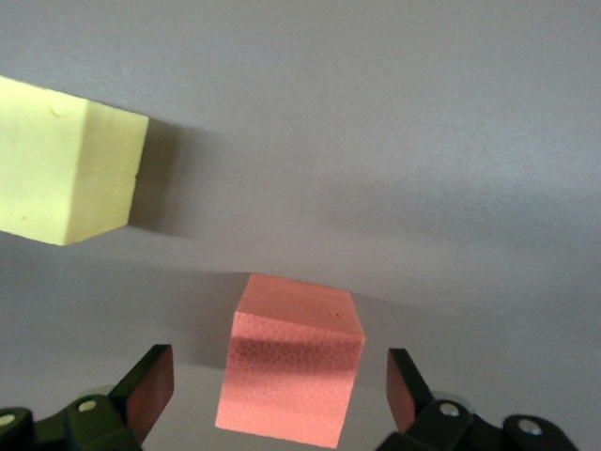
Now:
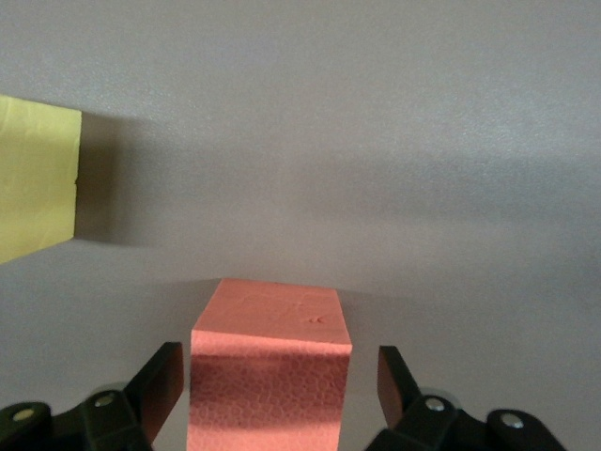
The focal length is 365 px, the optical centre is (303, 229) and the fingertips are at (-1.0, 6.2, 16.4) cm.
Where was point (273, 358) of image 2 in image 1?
[299, 341]
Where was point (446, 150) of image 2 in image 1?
[456, 182]
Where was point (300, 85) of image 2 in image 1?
[337, 113]
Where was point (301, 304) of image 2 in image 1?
[321, 301]
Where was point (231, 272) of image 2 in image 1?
[260, 268]
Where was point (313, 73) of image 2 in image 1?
[349, 105]
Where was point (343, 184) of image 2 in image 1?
[365, 202]
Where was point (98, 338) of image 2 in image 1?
[137, 314]
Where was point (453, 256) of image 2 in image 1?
[453, 273]
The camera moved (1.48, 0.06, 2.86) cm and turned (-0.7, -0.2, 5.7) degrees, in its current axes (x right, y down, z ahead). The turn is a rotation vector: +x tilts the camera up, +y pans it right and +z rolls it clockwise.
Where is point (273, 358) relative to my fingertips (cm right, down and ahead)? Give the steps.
Same point in image 1: (299, 341)
Lens distortion: small
Without the rotation = (299, 341) rotated by (0.7, 0.2, -5.7) degrees = (311, 336)
Shift in x = 311 - 273 = 38 px
Pixels from centre = 311 - 303 = 8 px
Depth = (focal length * move right - pixels from centre * move ahead) / shift = (365 * 1.48 - 8 * 2.86) / 38 = (540.2 - 22.88) / 38 = 517.32 / 38 = 13.6 cm
Right of the camera = (x - centre x) * depth / focal length = (273 - 303) * 13.6 / 365 = -1.1 cm
Down from the camera = (y - centre y) * depth / focal length = (358 - 229) * 13.6 / 365 = 4.8 cm
Offset = (right, down, depth) - fingertips = (-1.1, 4.8, 13.6) - (-1.0, 6.2, 16.4) = (-0.1, -1.4, -2.8) cm
Is that point where the fingertips would close? maybe
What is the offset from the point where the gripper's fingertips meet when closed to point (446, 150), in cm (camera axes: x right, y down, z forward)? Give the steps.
Same point in image 1: (456, 182)
Lens distortion: small
Without the rotation = (456, 182) rotated by (0.7, 0.2, -5.7) degrees = (452, 162)
Shift in y = 162 - 150 = 12 px
Pixels from centre = 162 - 229 = -67 px
Depth = (focal length * move down - pixels from centre * move ahead) / shift = (365 * 0.06 - (-67) * 2.86) / 12 = (21.9 - (-191.62)) / 12 = 213.52 / 12 = 17.8 cm
Right of the camera = (x - centre x) * depth / focal length = (446 - 303) * 17.8 / 365 = 7.0 cm
Down from the camera = (y - centre y) * depth / focal length = (150 - 229) * 17.8 / 365 = -3.9 cm
Offset = (right, down, depth) - fingertips = (7.0, -3.9, 17.8) - (-1.0, 6.2, 16.4) = (8.0, -10.1, 1.4) cm
Is that point where the fingertips would close? no
